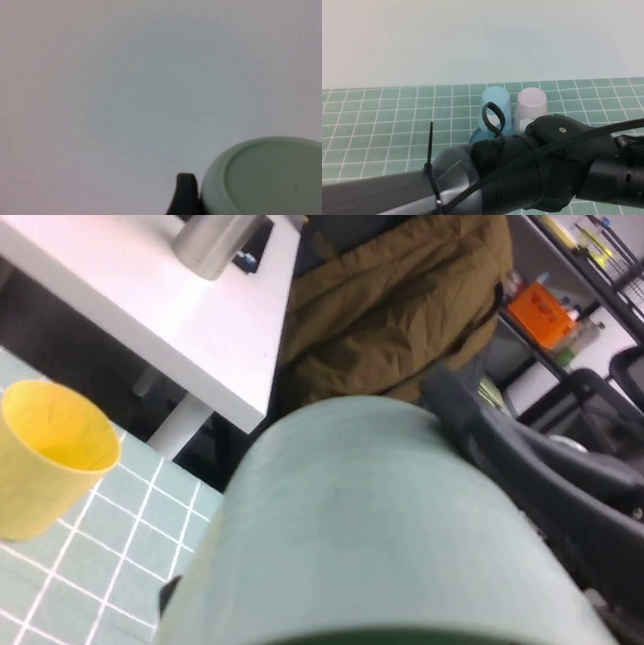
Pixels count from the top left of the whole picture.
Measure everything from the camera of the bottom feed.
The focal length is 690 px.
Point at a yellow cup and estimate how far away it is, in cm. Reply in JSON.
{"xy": [36, 462], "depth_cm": 39.2}
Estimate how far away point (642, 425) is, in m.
2.049
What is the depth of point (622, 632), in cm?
10.0
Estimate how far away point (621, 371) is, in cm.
204.4
